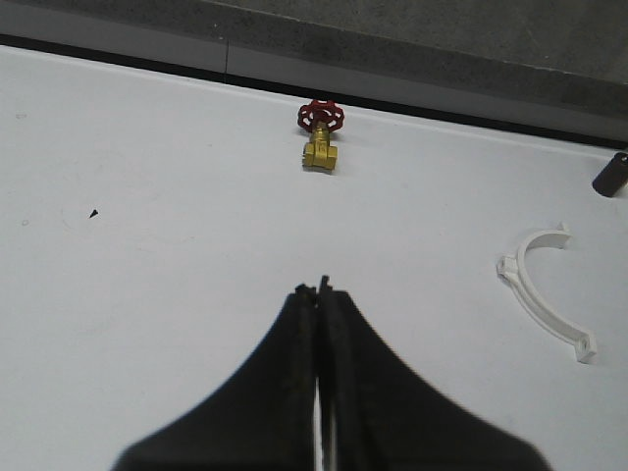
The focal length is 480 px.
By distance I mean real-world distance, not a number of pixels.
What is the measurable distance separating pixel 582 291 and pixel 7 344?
484 millimetres

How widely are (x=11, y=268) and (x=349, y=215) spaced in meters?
0.288

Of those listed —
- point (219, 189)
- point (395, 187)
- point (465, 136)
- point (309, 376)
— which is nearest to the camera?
point (309, 376)

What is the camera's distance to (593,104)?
0.594 meters

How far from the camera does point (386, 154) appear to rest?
54.9cm

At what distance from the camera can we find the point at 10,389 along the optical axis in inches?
12.23

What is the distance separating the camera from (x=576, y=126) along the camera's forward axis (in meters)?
0.623

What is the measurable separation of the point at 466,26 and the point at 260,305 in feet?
1.405

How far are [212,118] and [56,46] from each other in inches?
7.91

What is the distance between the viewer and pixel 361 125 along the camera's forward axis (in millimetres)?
576

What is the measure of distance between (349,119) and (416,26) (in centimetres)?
12.9

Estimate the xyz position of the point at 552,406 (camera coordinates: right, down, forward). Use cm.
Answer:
(18.5, 15.0, 37.7)

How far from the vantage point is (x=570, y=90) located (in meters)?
0.578

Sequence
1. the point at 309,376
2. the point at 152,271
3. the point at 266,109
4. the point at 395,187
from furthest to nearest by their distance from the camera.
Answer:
the point at 266,109 → the point at 395,187 → the point at 152,271 → the point at 309,376

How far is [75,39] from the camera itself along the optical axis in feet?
1.790

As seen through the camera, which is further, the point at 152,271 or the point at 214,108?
the point at 214,108

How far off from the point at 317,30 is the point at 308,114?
9.2 centimetres

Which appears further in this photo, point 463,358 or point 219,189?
point 219,189

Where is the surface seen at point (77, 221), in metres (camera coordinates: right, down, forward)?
(-0.199, 0.006, 0.406)

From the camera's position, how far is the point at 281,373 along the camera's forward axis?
0.272 feet

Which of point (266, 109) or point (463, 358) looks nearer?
point (463, 358)

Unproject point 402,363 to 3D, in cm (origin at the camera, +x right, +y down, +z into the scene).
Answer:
(1.6, 2.6, 8.5)

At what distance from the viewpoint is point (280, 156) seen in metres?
0.512
